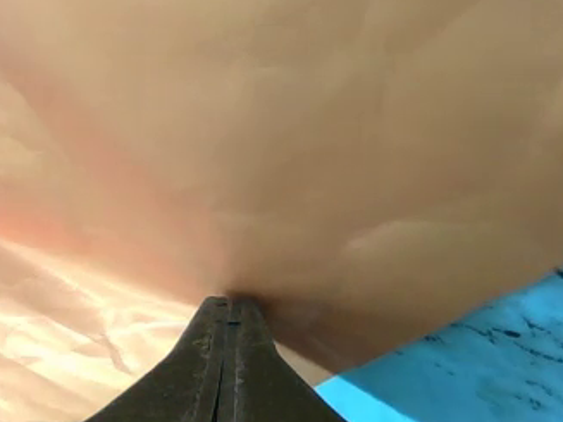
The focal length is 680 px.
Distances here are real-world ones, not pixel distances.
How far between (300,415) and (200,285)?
0.069 meters

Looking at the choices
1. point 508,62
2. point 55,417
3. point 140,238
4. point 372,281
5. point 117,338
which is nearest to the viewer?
point 508,62

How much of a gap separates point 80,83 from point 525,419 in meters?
0.108

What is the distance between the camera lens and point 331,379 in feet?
0.477

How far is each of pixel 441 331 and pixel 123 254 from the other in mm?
75

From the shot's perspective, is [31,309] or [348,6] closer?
[348,6]

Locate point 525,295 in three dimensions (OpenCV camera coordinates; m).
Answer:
(0.039, 0.014, 0.109)

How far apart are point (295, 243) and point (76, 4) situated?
0.063m

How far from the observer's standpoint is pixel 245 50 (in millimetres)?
113

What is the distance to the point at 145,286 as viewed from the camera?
0.159 metres

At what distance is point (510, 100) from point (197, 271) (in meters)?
0.077

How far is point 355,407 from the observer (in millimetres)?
145

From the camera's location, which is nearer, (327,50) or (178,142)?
(327,50)

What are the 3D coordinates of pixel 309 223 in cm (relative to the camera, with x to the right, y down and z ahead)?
(0.5, 0.2, 12.2)

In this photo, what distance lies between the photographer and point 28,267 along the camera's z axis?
17.7 centimetres

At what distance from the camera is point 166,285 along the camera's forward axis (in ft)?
0.507

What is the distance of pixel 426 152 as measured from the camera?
10.5 cm

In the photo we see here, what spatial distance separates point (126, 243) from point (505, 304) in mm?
84

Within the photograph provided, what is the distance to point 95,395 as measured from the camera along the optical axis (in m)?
0.185

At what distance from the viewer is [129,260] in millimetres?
157

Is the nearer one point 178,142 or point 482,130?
point 482,130

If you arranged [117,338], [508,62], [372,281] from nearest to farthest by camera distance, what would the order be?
[508,62] < [372,281] < [117,338]

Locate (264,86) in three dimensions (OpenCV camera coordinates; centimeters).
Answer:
(-0.3, -2.1, 11.4)
